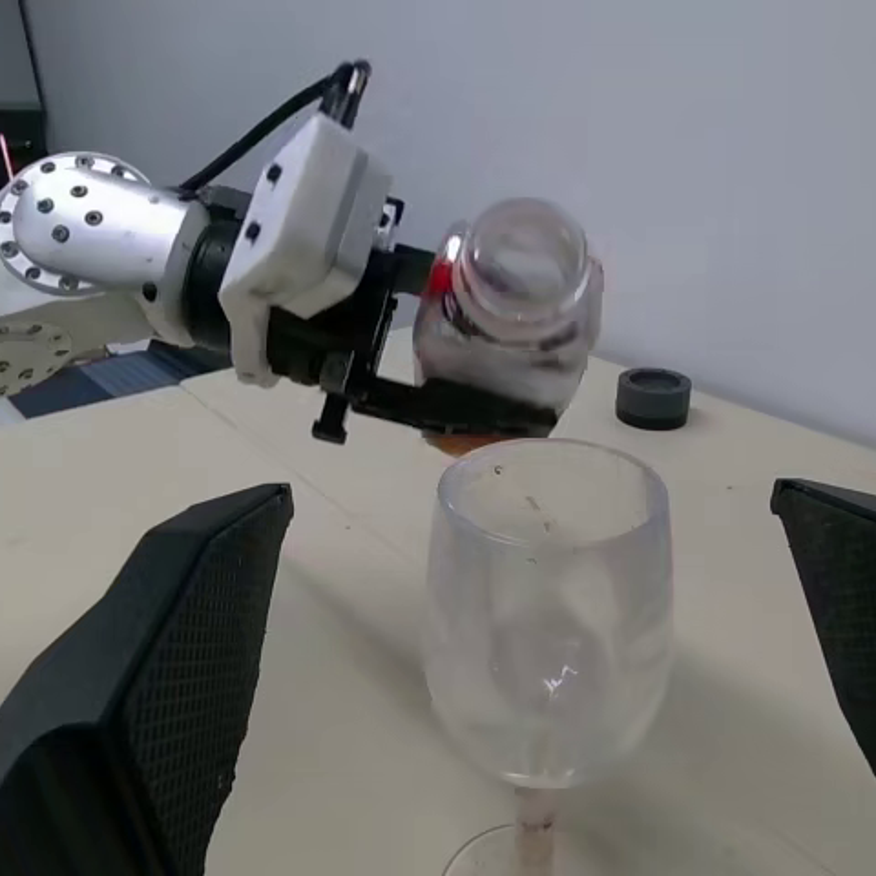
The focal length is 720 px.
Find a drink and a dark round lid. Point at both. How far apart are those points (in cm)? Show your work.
Drink: pixel (517, 351), depth ≈ 23.0 cm
Dark round lid: pixel (654, 393), depth ≈ 61.8 cm
Gap across the image ≈ 14.9 cm
Depth gap = 61.8 − 23.0 = 38.8 cm
Distance = √(gap across the image² + depth gap²) = √(14.9² + 38.8²) = 41.6 cm
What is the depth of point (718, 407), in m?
0.675
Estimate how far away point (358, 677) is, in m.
0.354
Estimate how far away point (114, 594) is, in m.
0.069
